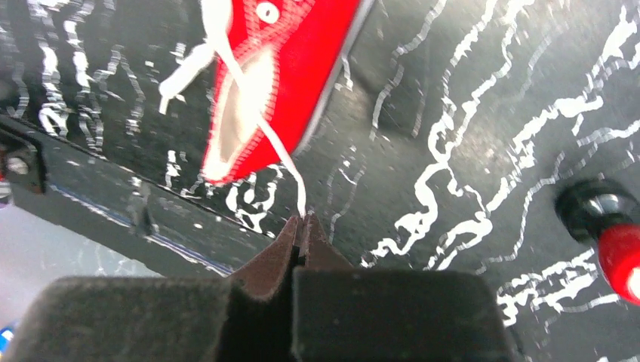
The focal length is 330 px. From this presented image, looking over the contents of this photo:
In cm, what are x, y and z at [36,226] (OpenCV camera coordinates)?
(-36.0, 5.4, 41.0)

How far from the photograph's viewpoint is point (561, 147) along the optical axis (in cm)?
20.7

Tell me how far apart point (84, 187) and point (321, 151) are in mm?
277

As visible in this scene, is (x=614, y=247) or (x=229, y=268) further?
(x=229, y=268)

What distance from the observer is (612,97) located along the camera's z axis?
7.42 inches

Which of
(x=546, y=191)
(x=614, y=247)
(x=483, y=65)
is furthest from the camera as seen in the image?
(x=546, y=191)

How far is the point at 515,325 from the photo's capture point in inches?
10.94

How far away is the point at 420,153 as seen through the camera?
0.769 feet

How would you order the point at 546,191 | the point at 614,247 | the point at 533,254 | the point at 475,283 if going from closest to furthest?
the point at 475,283
the point at 614,247
the point at 546,191
the point at 533,254

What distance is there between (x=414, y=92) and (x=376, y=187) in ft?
0.252

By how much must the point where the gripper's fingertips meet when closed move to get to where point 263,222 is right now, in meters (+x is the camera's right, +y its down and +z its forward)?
(-0.045, 0.017, 0.154)

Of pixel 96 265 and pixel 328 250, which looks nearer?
pixel 328 250

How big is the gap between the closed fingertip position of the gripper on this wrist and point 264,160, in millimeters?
76

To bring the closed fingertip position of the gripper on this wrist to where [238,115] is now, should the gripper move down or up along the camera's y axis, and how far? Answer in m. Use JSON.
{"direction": "up", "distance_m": 0.058}

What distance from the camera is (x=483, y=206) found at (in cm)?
23.9

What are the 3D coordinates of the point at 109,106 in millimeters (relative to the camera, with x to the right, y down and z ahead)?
(-191, -70, 292)

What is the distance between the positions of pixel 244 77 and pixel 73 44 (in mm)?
197

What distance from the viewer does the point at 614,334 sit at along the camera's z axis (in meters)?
0.256

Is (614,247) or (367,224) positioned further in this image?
(367,224)

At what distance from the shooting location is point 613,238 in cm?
17.4

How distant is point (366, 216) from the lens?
270mm

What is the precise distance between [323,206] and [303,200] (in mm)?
18

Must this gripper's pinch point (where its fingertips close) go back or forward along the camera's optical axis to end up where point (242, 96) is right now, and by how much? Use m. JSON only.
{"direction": "forward", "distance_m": 0.038}

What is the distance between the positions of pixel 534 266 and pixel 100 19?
39.0cm

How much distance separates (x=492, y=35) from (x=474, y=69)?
0.020 m

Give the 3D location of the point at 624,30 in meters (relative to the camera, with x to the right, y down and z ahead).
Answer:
(0.163, -0.083, 0.174)

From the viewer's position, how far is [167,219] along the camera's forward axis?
338mm
